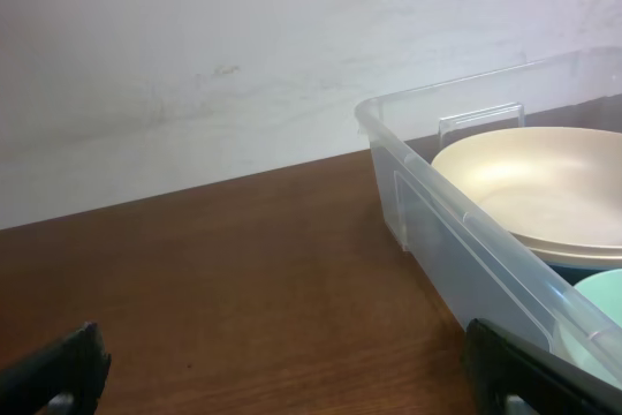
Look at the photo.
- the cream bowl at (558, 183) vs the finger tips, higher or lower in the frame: higher
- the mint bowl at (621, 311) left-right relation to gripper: right
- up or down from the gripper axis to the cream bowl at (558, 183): down
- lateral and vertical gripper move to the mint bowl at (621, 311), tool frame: 7.8 in right, then 3.1 in down
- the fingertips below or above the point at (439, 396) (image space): above
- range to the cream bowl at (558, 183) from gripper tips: 15.5 in
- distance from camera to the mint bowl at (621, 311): 8.6 in
